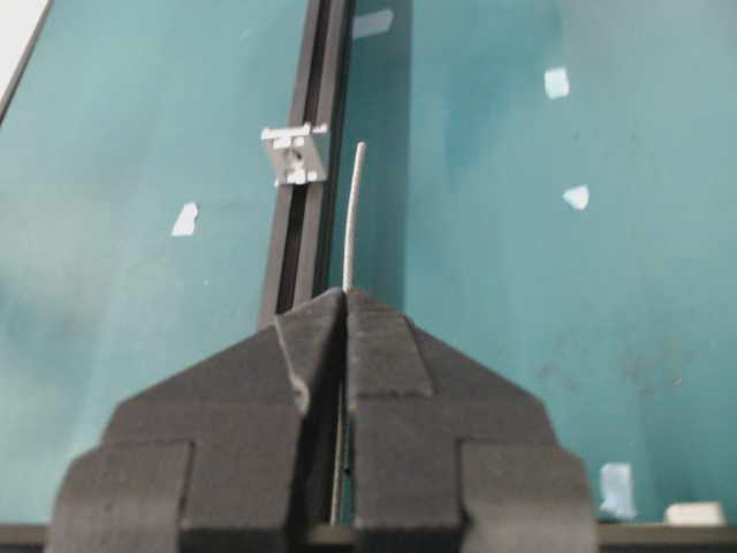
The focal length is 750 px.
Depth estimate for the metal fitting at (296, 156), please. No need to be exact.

Around 29 centimeters

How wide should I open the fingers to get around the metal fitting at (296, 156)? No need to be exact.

Around 2 centimeters

